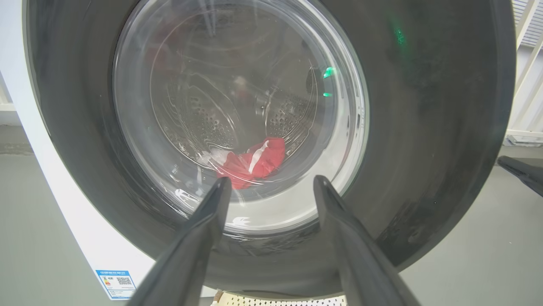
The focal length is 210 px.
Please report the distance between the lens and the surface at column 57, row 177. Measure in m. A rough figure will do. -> 0.28
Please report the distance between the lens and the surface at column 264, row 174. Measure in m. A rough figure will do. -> 0.37
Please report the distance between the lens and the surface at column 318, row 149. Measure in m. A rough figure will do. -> 0.33
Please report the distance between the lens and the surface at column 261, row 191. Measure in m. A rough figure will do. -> 0.36
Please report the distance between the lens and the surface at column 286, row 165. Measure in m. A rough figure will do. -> 0.37
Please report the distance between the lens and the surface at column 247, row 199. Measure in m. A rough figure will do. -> 0.35
